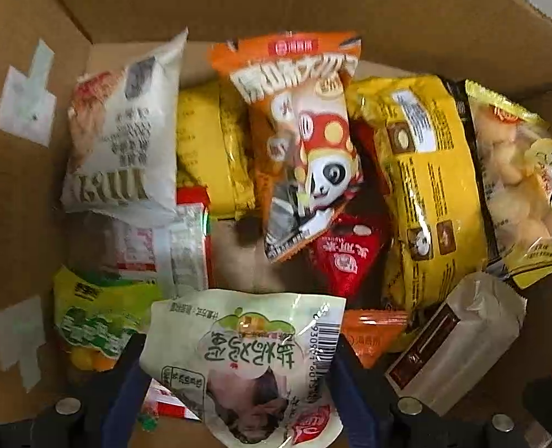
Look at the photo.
Pick the nearer of the white packet at x=123, y=140 and the pale green-and-white pouch at x=250, y=372. the pale green-and-white pouch
How far does the spot at pixel x=375, y=429 sit from the yellow bag at x=427, y=190? Roughly is fine. 5 inches
Camera distance of the orange panda bag at x=303, y=140? Roughly is fine. 6 inches
Work out how far the yellow bag at x=427, y=190 is from the camera's viewpoint. Roughly is fine. 6 inches
Need depth of the spot at pixel x=256, y=405 from the camera. Roughly is fine. 4 inches
Could you tell me how far apart the orange panda bag at x=303, y=140 and the white packet at x=123, y=140 really are? Roughly is fine. 3 inches
The spot at pixel x=110, y=357 is less than 2.6 inches from camera, true? no
closest to cam between the spot at pixel x=375, y=429 and the spot at pixel x=448, y=223? the spot at pixel x=375, y=429
